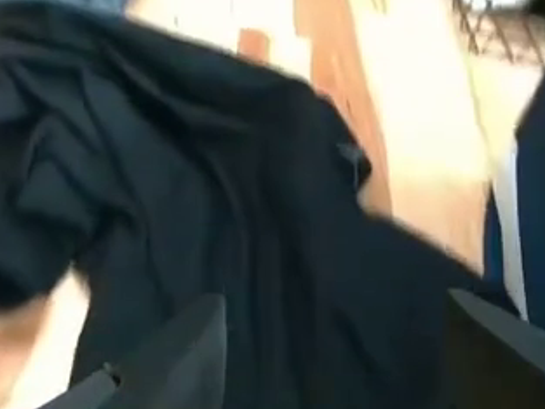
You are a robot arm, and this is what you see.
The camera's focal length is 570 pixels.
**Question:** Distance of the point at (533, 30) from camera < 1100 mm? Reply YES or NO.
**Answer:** YES

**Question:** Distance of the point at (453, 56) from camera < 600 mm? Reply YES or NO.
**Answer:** YES

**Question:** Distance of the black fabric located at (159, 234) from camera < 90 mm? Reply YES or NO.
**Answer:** NO

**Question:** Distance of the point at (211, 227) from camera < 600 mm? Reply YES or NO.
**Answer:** YES

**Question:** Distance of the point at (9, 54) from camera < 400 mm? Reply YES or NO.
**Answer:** YES

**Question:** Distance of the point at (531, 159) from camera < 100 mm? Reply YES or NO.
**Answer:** NO

